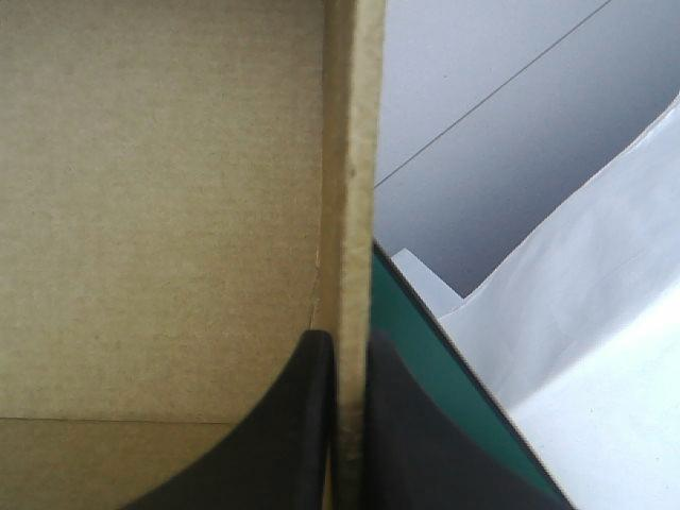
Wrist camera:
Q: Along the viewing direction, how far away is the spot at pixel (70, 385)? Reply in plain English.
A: I'd say 19.0 cm.
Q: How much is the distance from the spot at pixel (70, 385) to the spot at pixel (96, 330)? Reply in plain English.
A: Around 2.2 cm.
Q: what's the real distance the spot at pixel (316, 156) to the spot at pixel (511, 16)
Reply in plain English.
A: ~42.5 cm
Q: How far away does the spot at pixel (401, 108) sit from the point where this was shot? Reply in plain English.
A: The depth is 52.9 cm.
